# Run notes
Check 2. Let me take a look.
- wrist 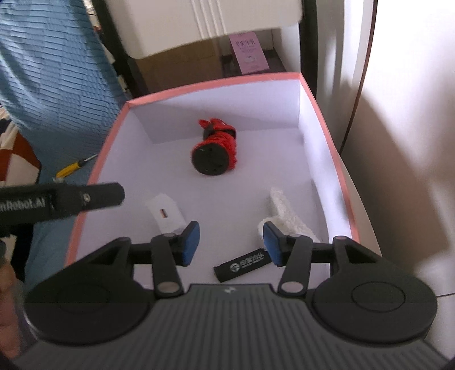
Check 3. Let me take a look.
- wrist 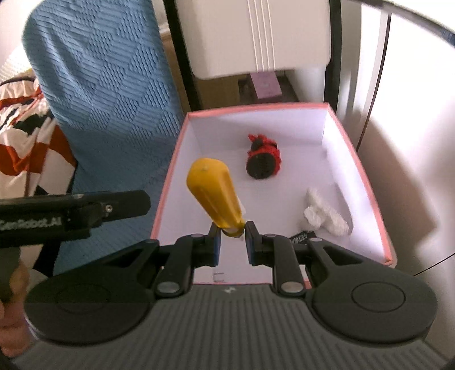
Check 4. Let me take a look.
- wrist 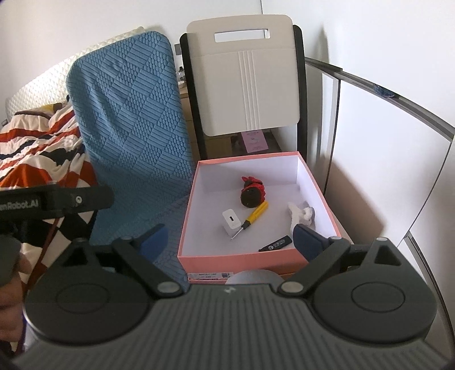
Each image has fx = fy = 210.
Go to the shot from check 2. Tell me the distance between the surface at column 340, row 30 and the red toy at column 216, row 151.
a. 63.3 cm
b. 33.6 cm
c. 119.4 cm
b.
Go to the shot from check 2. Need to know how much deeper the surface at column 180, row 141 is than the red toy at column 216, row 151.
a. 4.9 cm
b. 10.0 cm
b.
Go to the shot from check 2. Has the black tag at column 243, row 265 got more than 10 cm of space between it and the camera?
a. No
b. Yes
b.
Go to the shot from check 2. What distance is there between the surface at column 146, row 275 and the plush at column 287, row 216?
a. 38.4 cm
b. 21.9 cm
b.
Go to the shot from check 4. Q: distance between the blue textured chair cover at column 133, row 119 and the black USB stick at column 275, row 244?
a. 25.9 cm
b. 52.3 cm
b.
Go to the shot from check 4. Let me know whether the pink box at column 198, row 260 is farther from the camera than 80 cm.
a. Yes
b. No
b.
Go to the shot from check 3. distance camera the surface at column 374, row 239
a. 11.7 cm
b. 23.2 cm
b.
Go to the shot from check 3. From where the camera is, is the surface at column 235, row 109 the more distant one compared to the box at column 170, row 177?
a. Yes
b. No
a.
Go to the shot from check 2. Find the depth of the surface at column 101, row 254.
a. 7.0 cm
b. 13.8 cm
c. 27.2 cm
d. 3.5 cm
a.
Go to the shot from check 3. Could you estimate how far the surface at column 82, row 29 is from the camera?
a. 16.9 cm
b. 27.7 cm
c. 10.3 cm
b.
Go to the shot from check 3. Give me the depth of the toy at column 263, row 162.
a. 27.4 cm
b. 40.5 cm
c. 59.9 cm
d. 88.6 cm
b.
